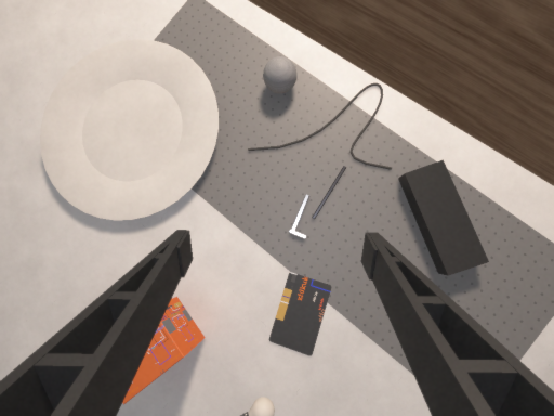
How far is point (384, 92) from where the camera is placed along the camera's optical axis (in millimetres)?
381

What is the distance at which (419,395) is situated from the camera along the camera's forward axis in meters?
0.334

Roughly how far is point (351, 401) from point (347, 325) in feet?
0.274

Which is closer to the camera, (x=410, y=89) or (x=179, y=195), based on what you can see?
(x=179, y=195)

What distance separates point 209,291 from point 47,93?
37.2cm

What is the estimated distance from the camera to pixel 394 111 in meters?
0.376

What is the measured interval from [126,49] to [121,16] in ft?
0.218

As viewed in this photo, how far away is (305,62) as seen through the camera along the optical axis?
15.60 inches

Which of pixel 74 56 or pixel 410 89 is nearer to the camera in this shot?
pixel 74 56

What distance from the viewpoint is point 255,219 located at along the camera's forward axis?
14.82 inches

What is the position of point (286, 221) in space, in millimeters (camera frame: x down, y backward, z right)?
(17, -372, 12)

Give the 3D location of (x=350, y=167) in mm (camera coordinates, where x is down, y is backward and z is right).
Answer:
(-51, -373, 92)

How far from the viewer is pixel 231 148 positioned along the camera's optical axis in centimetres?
39.1

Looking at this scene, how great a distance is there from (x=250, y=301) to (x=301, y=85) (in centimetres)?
28.6

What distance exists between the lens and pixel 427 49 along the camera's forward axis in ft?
2.280

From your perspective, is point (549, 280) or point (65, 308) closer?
point (549, 280)

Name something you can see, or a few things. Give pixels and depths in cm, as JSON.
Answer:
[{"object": "box", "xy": [167, 347], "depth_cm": 30.4}, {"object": "block", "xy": [443, 219], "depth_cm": 33.0}, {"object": "card", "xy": [300, 313], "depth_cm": 35.6}, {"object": "ball", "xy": [279, 75], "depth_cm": 35.4}, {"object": "bulb", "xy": [261, 407], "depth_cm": 32.7}, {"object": "hex key", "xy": [298, 219], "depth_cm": 36.5}]

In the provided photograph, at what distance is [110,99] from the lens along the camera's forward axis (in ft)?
1.355
